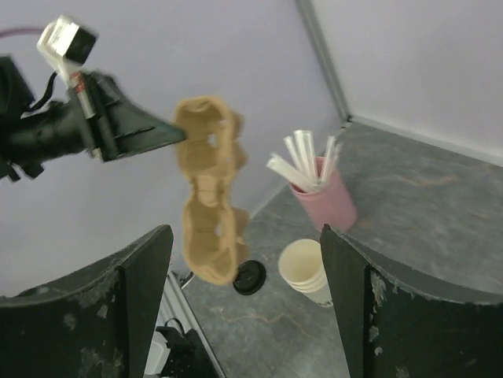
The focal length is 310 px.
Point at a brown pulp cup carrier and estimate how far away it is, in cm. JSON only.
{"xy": [215, 248], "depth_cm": 40.1}
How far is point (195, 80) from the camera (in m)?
0.716
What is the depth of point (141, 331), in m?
0.109
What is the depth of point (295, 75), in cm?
84.5
